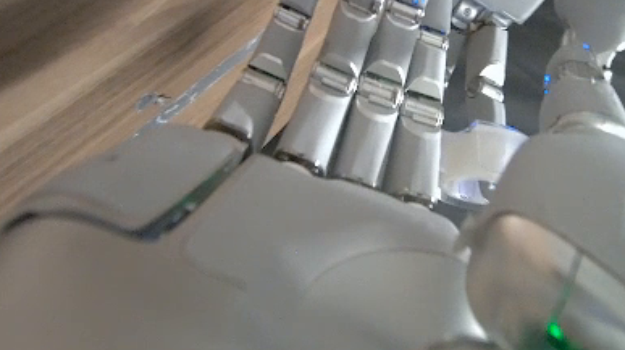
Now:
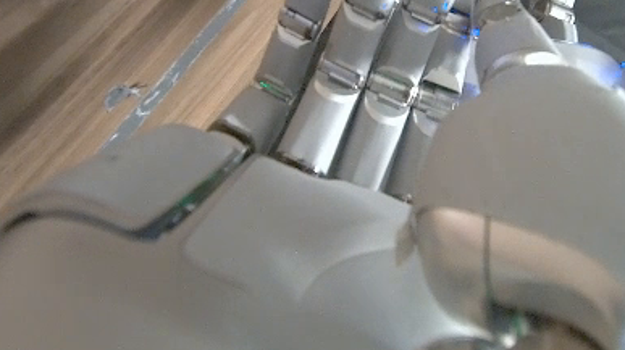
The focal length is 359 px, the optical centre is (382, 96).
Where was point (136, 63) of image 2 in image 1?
[166, 78]
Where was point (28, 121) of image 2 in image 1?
[80, 107]
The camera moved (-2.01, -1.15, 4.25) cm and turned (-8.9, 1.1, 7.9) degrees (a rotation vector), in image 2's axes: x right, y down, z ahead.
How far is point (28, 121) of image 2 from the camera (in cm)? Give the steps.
Match in image 1: (80, 107)
Lens distortion: small
Without the rotation = (80, 107) rotated by (8.9, -1.1, -7.9) degrees = (69, 94)
Disparity in x = 69 - 28 = 41 px
Pixels from centre = 69 - 382 = -313 px
Depth = (focal length * move right - pixels from centre * move ahead) / disparity = (359 * (-2.01) - (-313) * 4.25) / 41 = (-721.59 - (-1330.25)) / 41 = 608.66 / 41 = 14.8 cm
